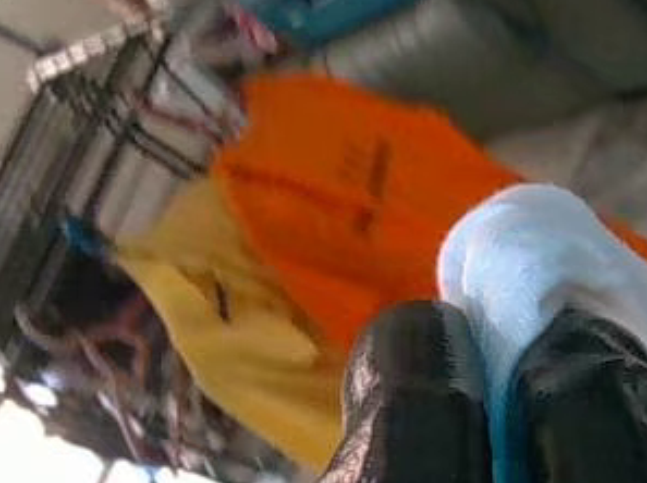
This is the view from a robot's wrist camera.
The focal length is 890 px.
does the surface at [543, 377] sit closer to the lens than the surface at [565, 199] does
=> yes
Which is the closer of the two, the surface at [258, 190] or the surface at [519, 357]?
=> surface at [519, 357]
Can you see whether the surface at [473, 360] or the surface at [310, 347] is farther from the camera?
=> surface at [310, 347]
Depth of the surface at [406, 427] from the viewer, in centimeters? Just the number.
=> 6.8
